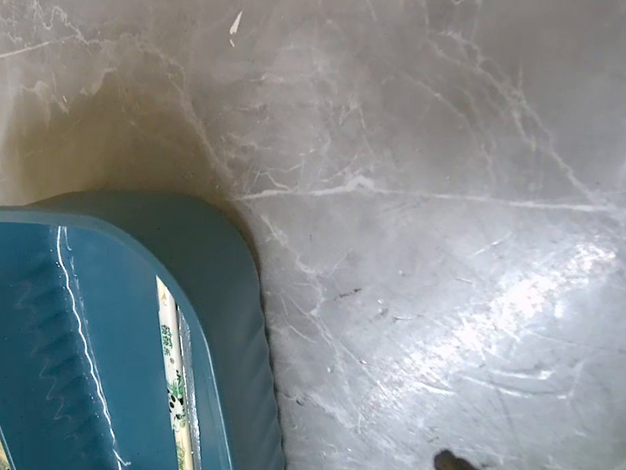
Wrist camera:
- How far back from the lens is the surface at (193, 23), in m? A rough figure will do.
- Somewhere near 0.19 metres.
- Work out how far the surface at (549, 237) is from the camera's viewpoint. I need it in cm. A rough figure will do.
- Around 18 centimetres.
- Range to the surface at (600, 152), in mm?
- 166 millimetres from the camera.
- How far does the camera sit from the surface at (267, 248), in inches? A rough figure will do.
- The camera is 8 inches from the surface at (267, 248).
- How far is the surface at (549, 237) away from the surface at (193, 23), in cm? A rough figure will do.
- Close to 15 centimetres.
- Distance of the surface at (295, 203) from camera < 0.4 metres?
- Yes.
